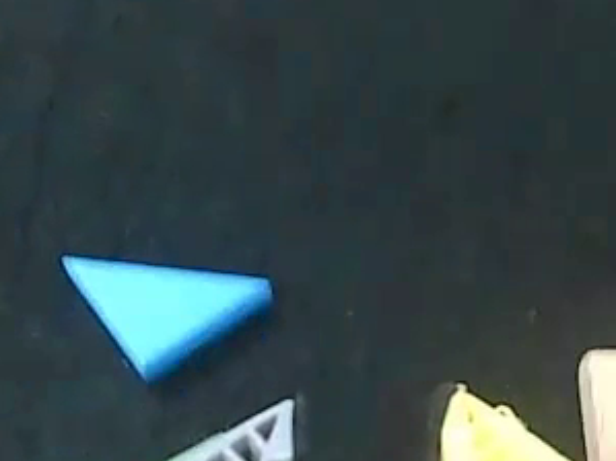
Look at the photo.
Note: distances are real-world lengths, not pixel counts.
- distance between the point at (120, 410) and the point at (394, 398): 0.052 metres.
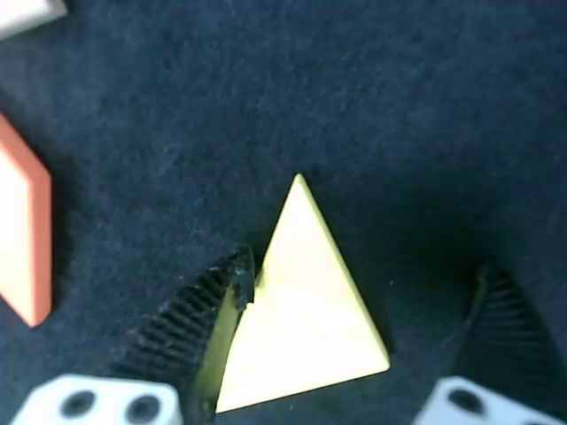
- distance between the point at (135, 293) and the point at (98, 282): 0.011 metres.
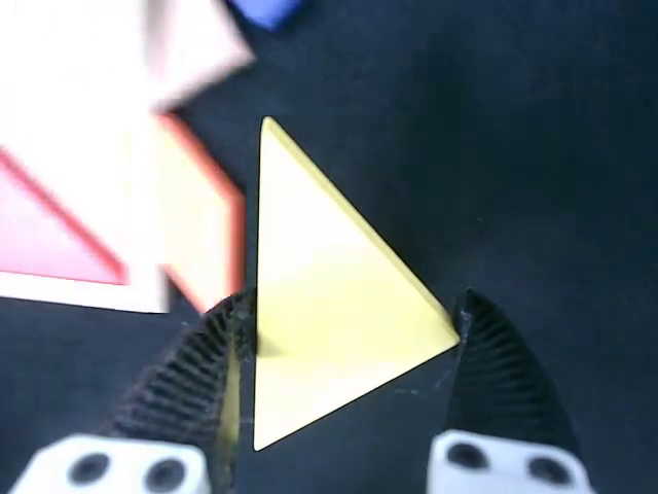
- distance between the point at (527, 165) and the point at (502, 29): 0.045 metres.
